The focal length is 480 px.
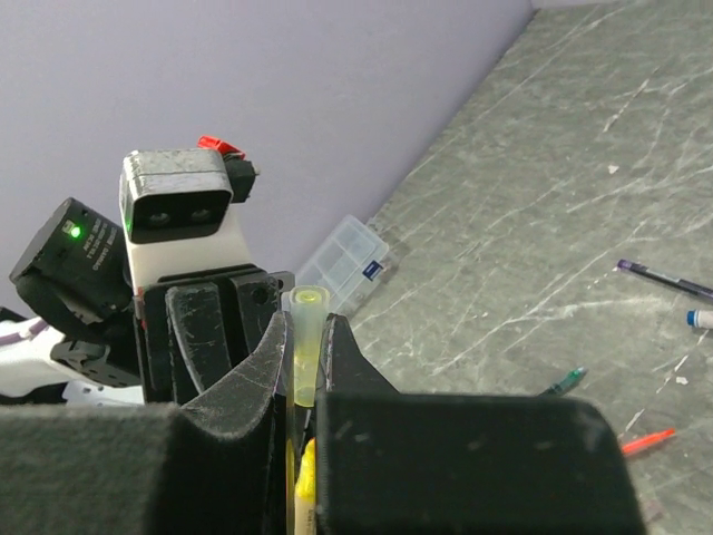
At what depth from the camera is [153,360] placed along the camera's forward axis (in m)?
0.22

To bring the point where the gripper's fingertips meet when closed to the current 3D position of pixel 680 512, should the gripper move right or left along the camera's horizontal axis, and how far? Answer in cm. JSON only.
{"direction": "right", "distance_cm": 25.2}

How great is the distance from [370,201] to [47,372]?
56.6 centimetres

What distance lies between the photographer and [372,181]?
826 mm

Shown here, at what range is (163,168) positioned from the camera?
197 millimetres

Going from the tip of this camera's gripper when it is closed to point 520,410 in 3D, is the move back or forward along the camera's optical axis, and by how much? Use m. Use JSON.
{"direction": "back", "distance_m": 0.113}

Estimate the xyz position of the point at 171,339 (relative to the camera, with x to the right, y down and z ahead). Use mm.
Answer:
(-84, 32, 214)

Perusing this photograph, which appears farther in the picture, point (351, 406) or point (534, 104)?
point (534, 104)

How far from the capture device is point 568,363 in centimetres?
47.9

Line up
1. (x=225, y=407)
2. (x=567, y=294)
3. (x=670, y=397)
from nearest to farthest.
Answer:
1. (x=225, y=407)
2. (x=670, y=397)
3. (x=567, y=294)

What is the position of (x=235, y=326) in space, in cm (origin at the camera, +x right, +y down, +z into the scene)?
(-5.7, 2.7, 22.3)

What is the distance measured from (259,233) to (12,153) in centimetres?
34.0

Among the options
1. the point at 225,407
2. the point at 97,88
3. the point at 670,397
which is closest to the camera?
the point at 225,407

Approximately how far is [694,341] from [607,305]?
0.08m

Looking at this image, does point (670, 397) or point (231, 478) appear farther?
point (670, 397)

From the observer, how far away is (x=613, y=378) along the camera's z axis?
44.6cm

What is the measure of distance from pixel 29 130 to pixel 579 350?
0.67 meters

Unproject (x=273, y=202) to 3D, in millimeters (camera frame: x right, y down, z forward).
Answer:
(-131, -102, 755)

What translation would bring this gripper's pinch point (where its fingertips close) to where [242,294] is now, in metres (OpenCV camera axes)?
(-0.041, -0.005, 0.072)

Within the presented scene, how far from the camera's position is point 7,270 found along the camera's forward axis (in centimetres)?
61.5

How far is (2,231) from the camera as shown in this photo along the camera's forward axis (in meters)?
0.59

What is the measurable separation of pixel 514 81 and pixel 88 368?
719 millimetres

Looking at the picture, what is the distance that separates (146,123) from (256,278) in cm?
50.3

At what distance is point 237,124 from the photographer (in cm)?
68.7

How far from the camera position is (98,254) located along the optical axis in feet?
0.86

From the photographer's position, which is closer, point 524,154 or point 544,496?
point 544,496

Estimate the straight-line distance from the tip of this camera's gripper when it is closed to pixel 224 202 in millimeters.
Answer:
93
